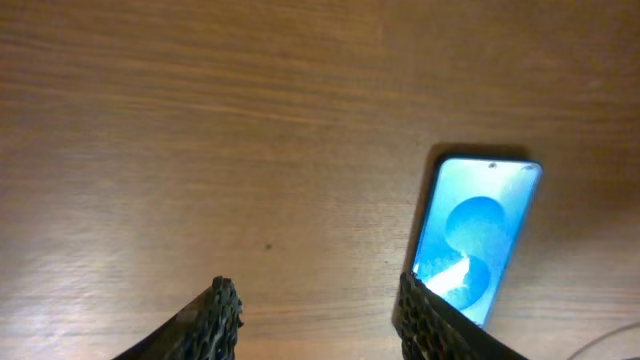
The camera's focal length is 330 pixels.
[request] How far is it, along the gripper's heading, from the fingertips to the phone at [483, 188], in cm? Use a full sentence.
[reply] In the gripper's forward direction, the gap from the tips to the phone measures 12.5 centimeters.
[request] Is the closest approach of the TCP's axis to the phone within 5.1 centimeters?
[reply] no
